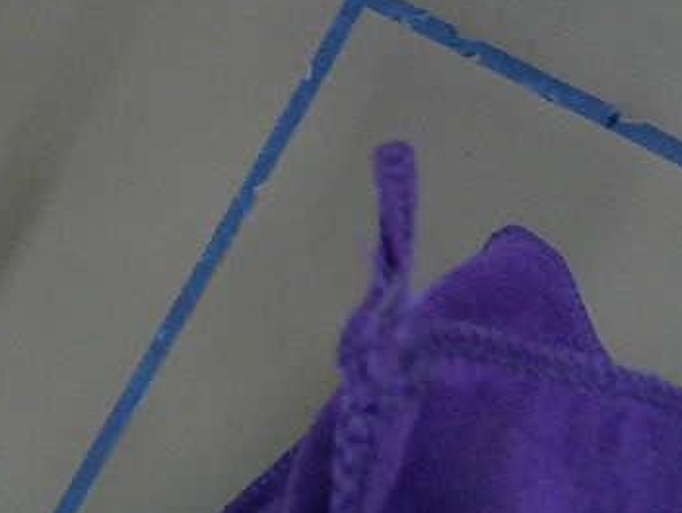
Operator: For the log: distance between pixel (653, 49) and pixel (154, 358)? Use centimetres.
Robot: 26.6 centimetres
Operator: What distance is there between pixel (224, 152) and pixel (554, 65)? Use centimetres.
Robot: 15.6 centimetres
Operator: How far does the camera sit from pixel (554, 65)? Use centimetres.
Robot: 39.8 centimetres
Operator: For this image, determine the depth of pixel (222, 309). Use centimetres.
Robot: 42.2 centimetres
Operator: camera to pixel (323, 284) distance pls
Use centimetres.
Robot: 41.3 centimetres
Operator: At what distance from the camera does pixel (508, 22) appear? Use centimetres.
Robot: 40.2 centimetres
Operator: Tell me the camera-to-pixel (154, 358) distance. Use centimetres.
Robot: 42.7 centimetres
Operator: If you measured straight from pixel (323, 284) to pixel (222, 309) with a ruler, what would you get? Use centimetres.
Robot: 5.0 centimetres
